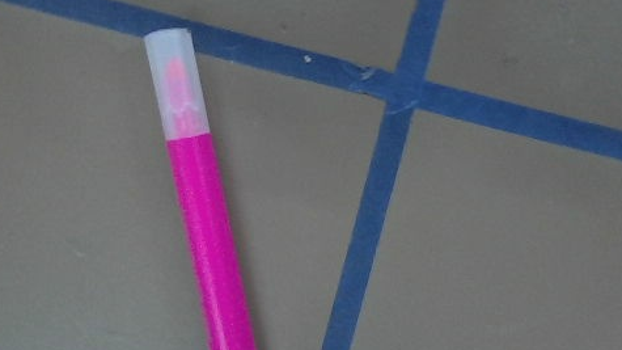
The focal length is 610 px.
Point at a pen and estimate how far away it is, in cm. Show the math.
Pixel: (174, 72)
Endpoints: (185, 227), (228, 218)
Apparent span = √((228 - 185)² + (227 - 218)²) = 44 px
True span ≈ 1.5 cm
Distance from the camera = focal length × true span / apparent span = 610 × 1.5 / 44 = 20.8 cm
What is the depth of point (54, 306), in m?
0.22
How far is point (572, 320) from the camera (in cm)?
21.5
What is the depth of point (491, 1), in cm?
20.7
